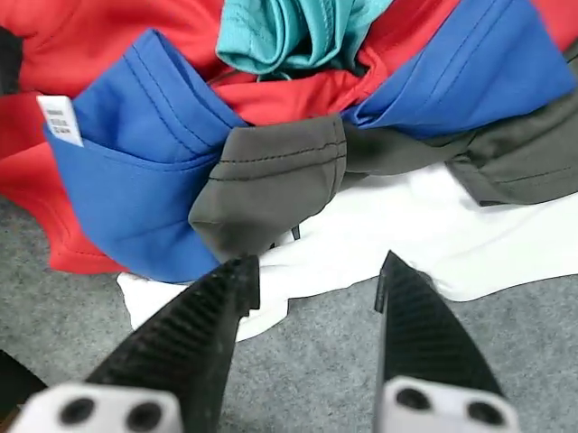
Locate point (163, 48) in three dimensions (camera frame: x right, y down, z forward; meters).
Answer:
(-0.046, -0.062, 0.157)

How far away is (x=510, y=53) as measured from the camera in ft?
0.602

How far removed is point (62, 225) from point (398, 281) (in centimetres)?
15.9

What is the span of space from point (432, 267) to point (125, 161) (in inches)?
7.39

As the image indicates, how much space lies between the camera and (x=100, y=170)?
0.159 meters

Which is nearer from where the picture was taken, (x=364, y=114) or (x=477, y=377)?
(x=477, y=377)

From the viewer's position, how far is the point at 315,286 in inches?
9.01

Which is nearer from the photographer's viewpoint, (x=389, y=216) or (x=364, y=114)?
(x=364, y=114)

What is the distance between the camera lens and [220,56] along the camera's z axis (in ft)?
0.496

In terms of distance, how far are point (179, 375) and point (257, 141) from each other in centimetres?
8.3

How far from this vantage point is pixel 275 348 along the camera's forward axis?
28.2 centimetres

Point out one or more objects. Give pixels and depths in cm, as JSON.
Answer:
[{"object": "dark grey shirt", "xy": [271, 179], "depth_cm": 15.1}, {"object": "blue shirt", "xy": [135, 170], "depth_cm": 15.8}, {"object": "white shirt", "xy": [406, 226], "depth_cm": 26.1}, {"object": "white label", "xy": [58, 117], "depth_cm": 15.2}]

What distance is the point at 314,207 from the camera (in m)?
0.168

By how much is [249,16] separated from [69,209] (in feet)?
0.392

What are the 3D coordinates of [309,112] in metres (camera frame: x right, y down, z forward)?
(0.010, -0.041, 0.171)

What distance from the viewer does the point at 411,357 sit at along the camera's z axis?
0.292 ft

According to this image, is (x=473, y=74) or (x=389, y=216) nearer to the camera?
(x=473, y=74)

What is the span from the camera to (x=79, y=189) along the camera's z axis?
0.165 metres
